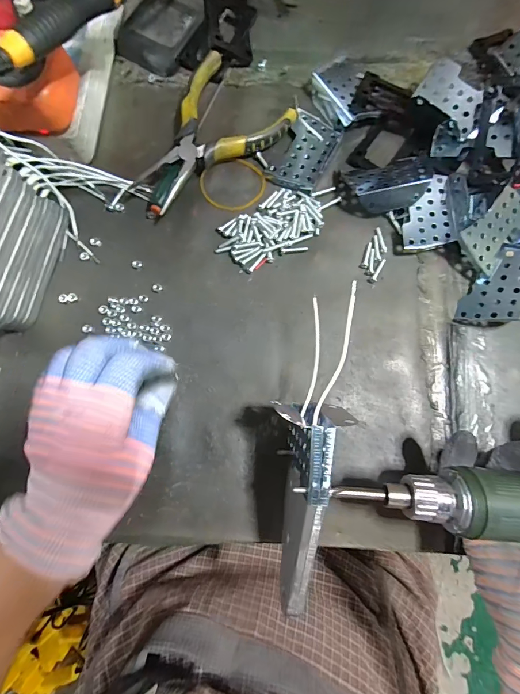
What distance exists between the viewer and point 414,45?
0.344 metres

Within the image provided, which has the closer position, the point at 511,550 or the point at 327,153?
the point at 511,550

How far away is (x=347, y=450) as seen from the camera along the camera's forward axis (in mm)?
275

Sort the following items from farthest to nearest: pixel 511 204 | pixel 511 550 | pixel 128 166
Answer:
pixel 128 166 → pixel 511 204 → pixel 511 550

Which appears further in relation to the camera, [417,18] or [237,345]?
[417,18]

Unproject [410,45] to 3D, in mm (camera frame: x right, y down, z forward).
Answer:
(146, -292, 345)

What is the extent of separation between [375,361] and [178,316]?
0.166 meters

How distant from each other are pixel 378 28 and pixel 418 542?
46.0 cm

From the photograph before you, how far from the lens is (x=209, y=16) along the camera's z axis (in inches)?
12.76

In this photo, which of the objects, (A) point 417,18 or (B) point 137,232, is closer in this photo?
(B) point 137,232

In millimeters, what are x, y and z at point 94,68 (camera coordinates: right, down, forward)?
(-144, -242, 310)

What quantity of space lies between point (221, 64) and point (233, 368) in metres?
0.277

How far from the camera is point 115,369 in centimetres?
21.4

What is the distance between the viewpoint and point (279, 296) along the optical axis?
0.296 meters

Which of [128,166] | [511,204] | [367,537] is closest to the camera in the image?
[367,537]

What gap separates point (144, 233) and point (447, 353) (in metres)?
0.271

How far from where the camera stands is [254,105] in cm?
33.1

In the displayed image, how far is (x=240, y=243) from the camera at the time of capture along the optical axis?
29.9cm

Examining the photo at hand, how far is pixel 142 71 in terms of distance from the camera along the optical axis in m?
0.337

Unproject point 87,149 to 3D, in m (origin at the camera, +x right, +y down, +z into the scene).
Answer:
(-0.150, -0.172, 0.310)

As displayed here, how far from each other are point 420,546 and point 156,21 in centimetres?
51.0

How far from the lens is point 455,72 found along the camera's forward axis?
0.991ft

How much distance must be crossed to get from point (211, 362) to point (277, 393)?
0.058 metres
